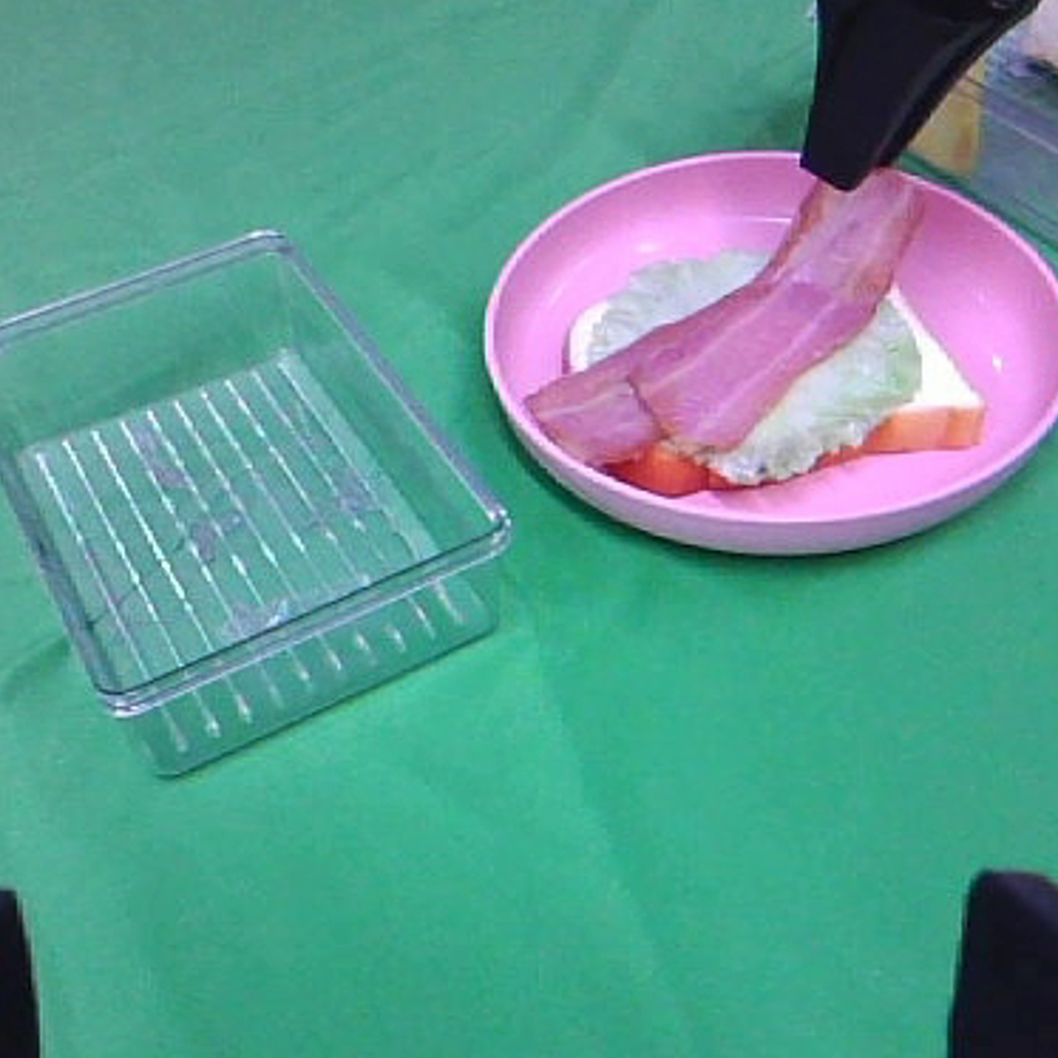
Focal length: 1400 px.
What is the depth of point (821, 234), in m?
0.492
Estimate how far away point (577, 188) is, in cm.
62.8
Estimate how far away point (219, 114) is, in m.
0.690
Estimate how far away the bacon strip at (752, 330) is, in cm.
50.3
